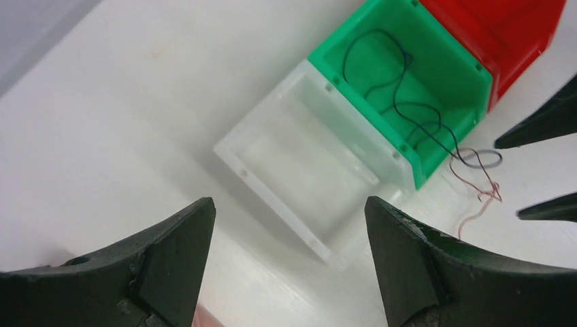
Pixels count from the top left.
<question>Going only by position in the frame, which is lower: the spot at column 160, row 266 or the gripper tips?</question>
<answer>the spot at column 160, row 266</answer>
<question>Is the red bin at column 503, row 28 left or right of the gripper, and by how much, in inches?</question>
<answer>10 in right</answer>
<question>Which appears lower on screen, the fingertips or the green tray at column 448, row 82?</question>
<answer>the fingertips</answer>
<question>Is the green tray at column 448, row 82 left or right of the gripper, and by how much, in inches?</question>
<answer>7 in right</answer>
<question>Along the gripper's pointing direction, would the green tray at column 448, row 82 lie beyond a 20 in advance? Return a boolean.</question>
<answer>false</answer>
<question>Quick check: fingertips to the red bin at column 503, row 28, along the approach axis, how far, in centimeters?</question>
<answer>about 27 cm</answer>
